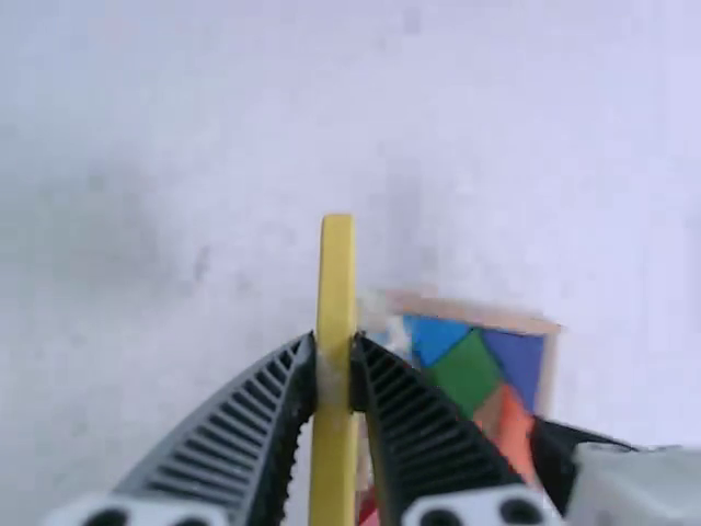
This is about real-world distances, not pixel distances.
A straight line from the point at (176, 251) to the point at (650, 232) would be 29.9 cm long.
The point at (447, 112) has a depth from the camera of 28.6 cm.
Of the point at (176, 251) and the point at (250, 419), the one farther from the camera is the point at (176, 251).
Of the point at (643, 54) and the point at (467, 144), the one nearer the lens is the point at (467, 144).
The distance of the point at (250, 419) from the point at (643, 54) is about 38.4 cm.
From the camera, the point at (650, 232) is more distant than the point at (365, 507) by 9.6 cm.
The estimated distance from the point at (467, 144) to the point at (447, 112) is 2.2 cm.
